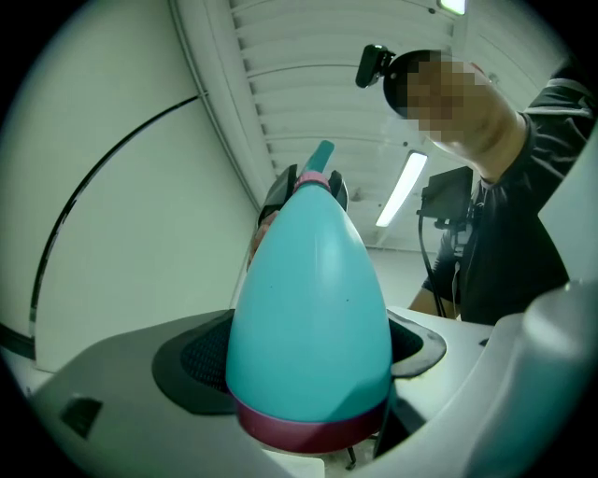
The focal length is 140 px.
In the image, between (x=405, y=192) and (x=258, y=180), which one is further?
(x=258, y=180)

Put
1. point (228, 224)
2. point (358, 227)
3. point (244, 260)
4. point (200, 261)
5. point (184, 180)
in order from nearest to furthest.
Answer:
point (184, 180) → point (200, 261) → point (228, 224) → point (244, 260) → point (358, 227)

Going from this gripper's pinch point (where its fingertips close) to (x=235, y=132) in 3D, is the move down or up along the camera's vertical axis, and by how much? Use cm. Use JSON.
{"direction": "up", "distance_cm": 124.4}

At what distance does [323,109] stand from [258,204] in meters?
1.690

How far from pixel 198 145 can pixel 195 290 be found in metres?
1.416

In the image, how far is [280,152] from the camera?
1.784 metres

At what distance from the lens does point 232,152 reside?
1.483 m

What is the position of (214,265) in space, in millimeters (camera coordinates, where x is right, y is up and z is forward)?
(-988, -301, 1413)

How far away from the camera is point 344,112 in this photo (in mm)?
1192

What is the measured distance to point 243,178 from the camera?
1.806m

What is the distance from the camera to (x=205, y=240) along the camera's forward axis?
1.273m

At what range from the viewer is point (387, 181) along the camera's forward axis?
5.975 feet

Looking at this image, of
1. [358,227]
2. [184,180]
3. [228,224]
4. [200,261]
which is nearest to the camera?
[184,180]

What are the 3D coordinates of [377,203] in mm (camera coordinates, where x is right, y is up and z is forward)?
(1281, 604, 2244)

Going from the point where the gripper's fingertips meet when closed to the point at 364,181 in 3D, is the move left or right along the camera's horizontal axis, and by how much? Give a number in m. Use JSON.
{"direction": "right", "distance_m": 0.920}

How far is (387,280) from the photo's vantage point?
7.932 feet

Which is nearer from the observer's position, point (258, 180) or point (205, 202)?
point (205, 202)

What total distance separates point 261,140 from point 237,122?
16.78 inches

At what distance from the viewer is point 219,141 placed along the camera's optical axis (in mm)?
1261

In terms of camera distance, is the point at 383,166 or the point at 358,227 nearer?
the point at 383,166

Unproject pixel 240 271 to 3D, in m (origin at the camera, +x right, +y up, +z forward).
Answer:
(-0.900, -0.471, 1.916)

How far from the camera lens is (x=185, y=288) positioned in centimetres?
102.5

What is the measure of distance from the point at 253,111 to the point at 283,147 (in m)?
0.593

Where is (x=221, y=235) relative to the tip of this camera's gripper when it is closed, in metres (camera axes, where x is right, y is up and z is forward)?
(-0.959, 0.089, 1.415)

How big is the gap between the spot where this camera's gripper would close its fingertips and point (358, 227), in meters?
3.086

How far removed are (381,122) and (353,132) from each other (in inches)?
13.33

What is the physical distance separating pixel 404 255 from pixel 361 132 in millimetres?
2554
